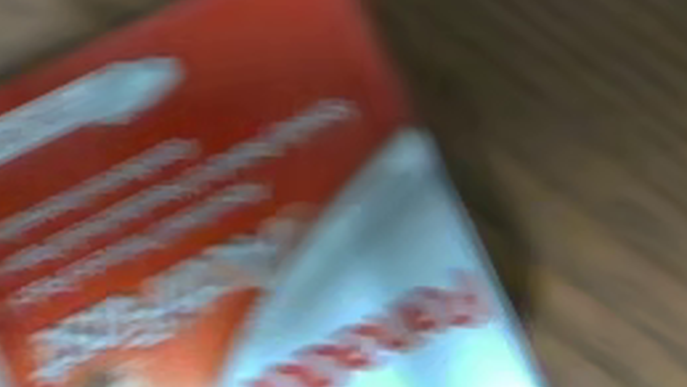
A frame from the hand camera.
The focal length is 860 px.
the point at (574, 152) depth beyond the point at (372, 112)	3 centimetres
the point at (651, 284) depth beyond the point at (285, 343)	4 centimetres
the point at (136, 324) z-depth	13 centimetres
